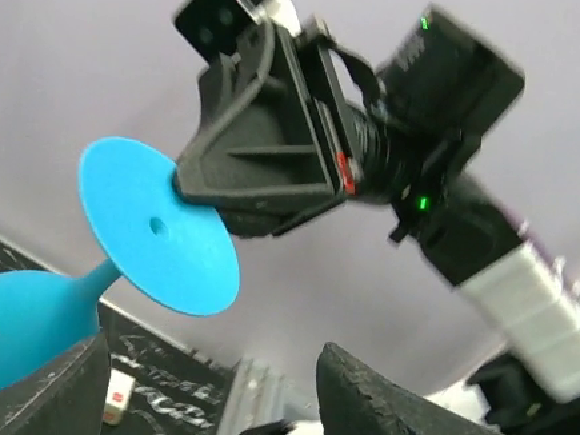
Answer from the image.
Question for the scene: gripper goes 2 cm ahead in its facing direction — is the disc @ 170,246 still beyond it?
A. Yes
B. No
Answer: A
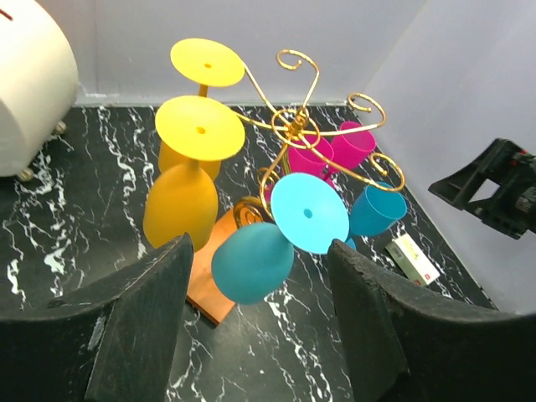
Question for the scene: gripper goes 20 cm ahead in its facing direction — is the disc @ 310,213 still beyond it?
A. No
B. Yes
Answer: A
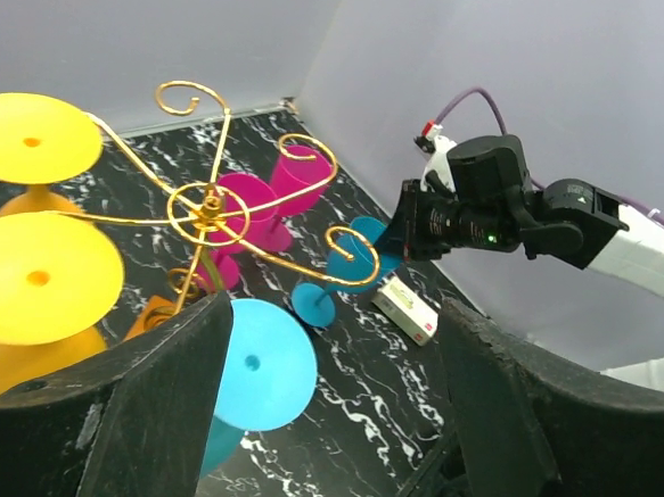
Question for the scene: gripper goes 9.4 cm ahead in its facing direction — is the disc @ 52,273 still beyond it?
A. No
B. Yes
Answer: A
